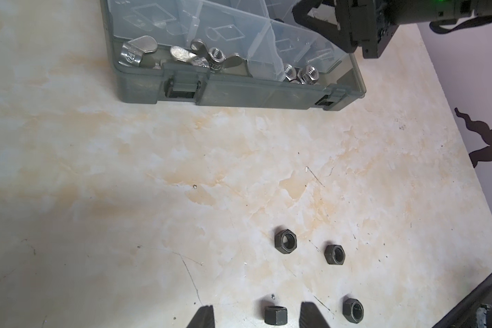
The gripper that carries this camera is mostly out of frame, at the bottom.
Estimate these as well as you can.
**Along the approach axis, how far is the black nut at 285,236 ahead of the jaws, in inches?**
5.4in from the fingertips.

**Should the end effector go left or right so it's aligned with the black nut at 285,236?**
right

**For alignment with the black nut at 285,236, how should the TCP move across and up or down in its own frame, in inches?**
Shift 1.4in to the right and 2.7in down.

